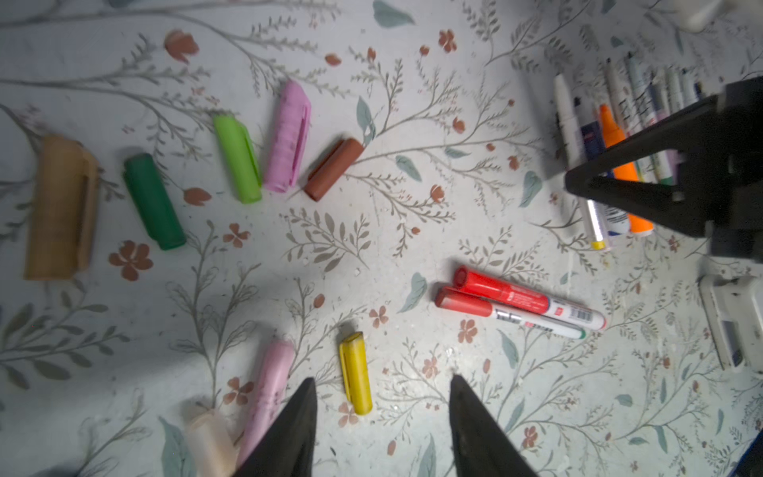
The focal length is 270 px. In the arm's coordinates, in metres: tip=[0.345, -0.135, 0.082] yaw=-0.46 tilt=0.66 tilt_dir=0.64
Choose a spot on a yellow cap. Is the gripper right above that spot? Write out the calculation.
Yellow cap: at (353, 345)
Going straight down, the gripper lands at: (343, 347)
Gap right in the picture ≈ 0.005 m
Gap up in the picture ≈ 0.001 m
Picture right, in the arm's axes = (cos(yaw), sin(yaw)) = (cos(-0.46), sin(-0.46)) = (0.896, -0.444)
Picture up, in the arm's axes = (-sin(yaw), cos(yaw)) = (0.444, 0.896)
Move = gap right × picture right + gap up × picture up = 0.005 × (0.896, -0.444) + 0.001 × (0.444, 0.896) = (0.005, -0.001) m
Goal = tip + move = (0.345, -0.135) + (0.005, -0.001) = (0.350, -0.136) m
Length of the move = √(0.005² + (-0.001)²) = 0.005 m
Lined up (within 0.02 m)? 0.005 < 0.02, so yes
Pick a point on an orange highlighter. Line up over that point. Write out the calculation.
Orange highlighter: at (608, 121)
Going straight down, the gripper lands at: (343, 347)
Gap right in the picture ≈ 0.246 m
Gap up in the picture ≈ 0.168 m
Picture right, in the arm's axes = (cos(yaw), sin(yaw)) = (cos(-0.46), sin(-0.46)) = (0.896, -0.444)
Picture up, in the arm's axes = (-sin(yaw), cos(yaw)) = (0.444, 0.896)
Move = gap right × picture right + gap up × picture up = 0.246 × (0.896, -0.444) + 0.168 × (0.444, 0.896) = (0.295, 0.041) m
Goal = tip + move = (0.345, -0.135) + (0.295, 0.041) = (0.640, -0.094) m
Length of the move = √(0.295² + 0.041²) = 0.298 m
Already lined up (within 0.02 m)? 0.298 ≥ 0.02, so no
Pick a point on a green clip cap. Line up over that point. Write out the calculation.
Green clip cap: at (141, 174)
Going straight down, the gripper lands at: (343, 347)
Gap right in the picture ≈ -0.096 m
Gap up in the picture ≈ 0.082 m
Picture right, in the arm's axes = (cos(yaw), sin(yaw)) = (cos(-0.46), sin(-0.46)) = (0.896, -0.444)
Picture up, in the arm's axes = (-sin(yaw), cos(yaw)) = (0.444, 0.896)
Move = gap right × picture right + gap up × picture up = -0.096 × (0.896, -0.444) + 0.082 × (0.444, 0.896) = (-0.050, 0.116) m
Goal = tip + move = (0.345, -0.135) + (-0.050, 0.116) = (0.295, -0.019) m
Length of the move = √((-0.050)² + 0.116²) = 0.126 m
Already lined up (within 0.02 m)? 0.126 ≥ 0.02, so no
